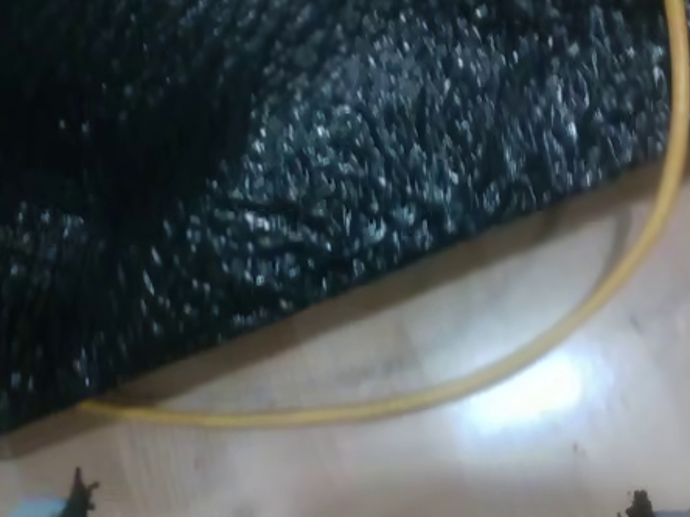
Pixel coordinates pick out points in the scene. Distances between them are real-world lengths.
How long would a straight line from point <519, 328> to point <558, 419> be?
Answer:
Approximately 34 millimetres.
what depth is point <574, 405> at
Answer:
Around 320 millimetres.
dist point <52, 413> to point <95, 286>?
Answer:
My estimate is 46 millimetres.
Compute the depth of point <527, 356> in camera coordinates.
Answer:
Close to 325 millimetres.
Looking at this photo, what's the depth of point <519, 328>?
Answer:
The camera is 328 millimetres from point <519, 328>.
